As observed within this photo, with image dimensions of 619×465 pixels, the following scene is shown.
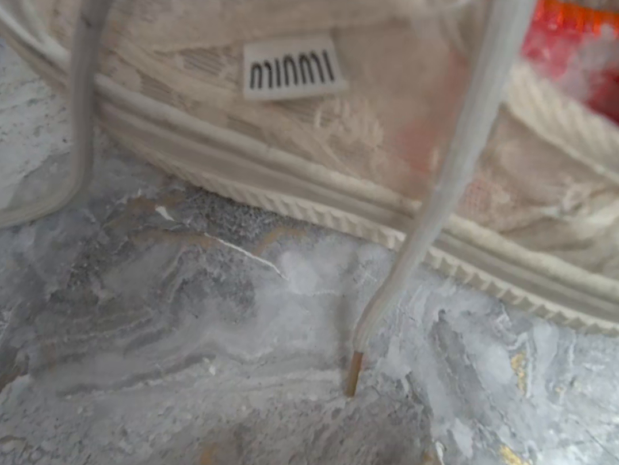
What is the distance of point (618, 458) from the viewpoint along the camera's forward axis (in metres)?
0.096

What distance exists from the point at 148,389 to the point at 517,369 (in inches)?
4.91

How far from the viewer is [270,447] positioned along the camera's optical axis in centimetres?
12.8

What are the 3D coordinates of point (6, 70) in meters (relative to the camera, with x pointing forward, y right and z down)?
(0.176, -0.107, -0.053)

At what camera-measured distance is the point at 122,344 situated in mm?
148

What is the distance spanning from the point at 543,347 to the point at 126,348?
0.141 m

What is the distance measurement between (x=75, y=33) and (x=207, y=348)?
0.287ft

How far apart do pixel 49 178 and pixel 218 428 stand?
104 millimetres

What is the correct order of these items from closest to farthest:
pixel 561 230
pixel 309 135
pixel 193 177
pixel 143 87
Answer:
1. pixel 561 230
2. pixel 309 135
3. pixel 143 87
4. pixel 193 177

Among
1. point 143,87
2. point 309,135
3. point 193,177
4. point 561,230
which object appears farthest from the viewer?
point 193,177

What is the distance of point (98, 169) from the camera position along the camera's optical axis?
16.0 cm

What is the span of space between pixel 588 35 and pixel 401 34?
61 millimetres

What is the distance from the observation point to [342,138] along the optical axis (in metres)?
0.082

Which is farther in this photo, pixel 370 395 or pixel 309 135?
pixel 370 395

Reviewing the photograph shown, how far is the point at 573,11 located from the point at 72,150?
0.160 metres

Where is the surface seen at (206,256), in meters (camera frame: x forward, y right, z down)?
(0.144, -0.033, 0.009)

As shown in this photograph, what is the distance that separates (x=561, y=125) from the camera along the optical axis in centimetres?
5.3

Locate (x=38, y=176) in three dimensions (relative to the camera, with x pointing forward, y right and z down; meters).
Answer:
(0.166, -0.094, -0.017)

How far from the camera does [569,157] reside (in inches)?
2.16

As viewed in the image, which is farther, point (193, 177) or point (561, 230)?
point (193, 177)

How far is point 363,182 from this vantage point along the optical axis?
0.282 feet

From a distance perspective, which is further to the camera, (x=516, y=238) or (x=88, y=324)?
(x=88, y=324)

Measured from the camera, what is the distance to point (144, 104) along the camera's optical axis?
109 millimetres
